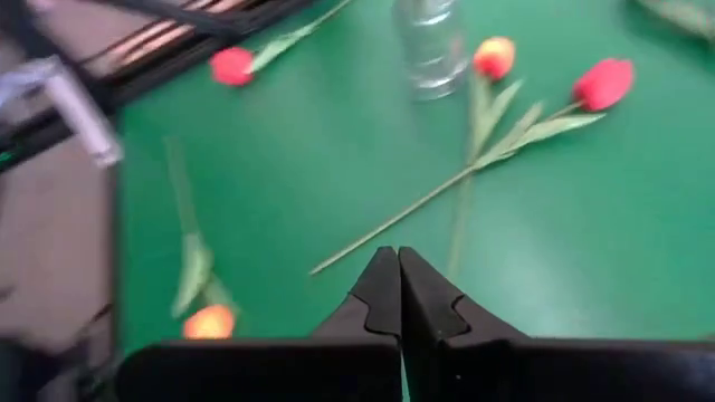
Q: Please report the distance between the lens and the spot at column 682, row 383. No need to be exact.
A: 35 millimeters
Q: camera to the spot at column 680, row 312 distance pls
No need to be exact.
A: 248 millimeters
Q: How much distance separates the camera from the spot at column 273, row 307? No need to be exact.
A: 330 millimeters
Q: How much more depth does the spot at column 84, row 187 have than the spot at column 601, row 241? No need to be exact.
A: 200 millimeters
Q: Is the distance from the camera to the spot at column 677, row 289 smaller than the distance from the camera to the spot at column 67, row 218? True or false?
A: True
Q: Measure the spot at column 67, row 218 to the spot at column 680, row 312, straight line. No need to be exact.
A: 641 millimeters
